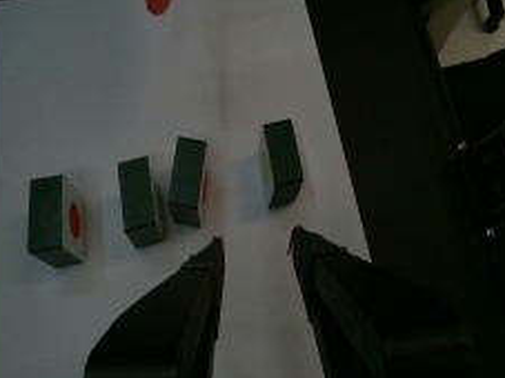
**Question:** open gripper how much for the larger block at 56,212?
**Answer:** 2.9 cm

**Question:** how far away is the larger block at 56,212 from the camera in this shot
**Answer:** 18.9 cm

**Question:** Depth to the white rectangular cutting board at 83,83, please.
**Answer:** 25.1 cm

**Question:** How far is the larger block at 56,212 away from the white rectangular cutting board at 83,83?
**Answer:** 9.3 cm

